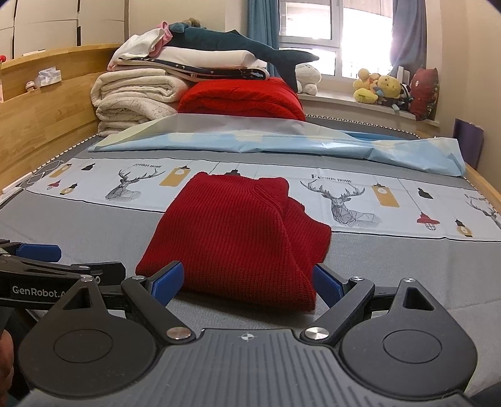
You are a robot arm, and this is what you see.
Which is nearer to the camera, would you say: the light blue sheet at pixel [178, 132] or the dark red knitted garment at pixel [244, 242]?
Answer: The dark red knitted garment is in front.
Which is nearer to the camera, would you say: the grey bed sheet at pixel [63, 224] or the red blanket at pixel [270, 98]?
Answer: The grey bed sheet is in front.
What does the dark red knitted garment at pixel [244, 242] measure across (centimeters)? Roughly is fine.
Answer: roughly 29 centimeters
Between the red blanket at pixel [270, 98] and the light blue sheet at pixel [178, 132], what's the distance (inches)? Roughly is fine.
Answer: That's roughly 17 inches.
